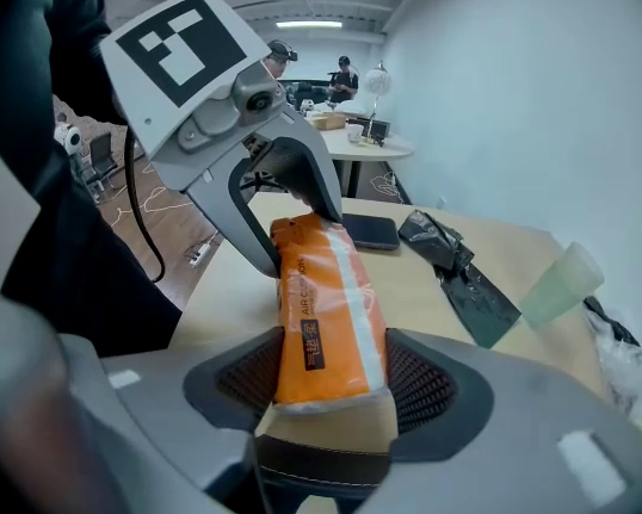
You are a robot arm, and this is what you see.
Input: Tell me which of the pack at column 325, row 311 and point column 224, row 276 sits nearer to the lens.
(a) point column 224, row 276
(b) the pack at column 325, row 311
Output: b
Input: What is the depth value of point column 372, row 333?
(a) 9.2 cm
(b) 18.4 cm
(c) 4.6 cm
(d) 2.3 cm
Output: a
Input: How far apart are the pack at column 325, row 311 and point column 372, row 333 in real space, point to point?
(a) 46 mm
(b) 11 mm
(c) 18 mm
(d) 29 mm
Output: d
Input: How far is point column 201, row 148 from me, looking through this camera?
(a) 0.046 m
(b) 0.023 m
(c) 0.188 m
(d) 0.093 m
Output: d
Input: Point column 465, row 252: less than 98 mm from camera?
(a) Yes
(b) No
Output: b
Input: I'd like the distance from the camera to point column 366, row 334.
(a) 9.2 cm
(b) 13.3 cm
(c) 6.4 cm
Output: a
